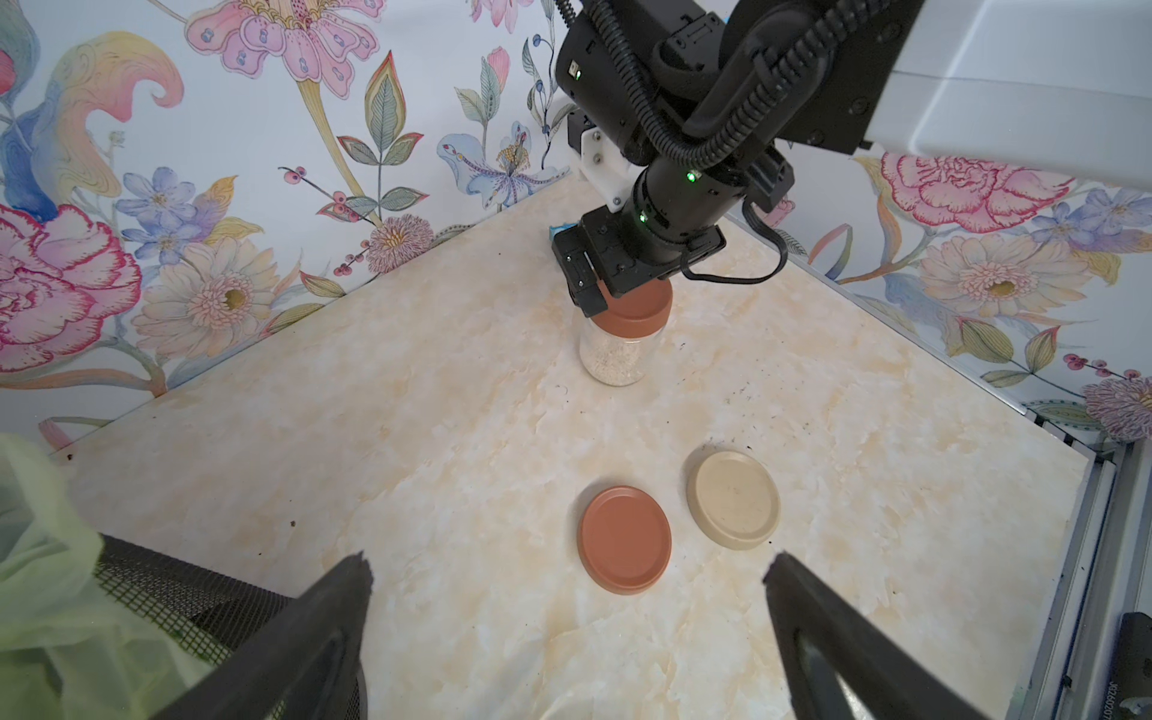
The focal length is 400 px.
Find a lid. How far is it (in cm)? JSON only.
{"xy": [626, 533], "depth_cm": 35.6}
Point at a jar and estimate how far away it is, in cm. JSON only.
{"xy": [621, 333], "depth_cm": 36.8}
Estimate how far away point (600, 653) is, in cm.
32.6
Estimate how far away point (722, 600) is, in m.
0.35
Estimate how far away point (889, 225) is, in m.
0.53
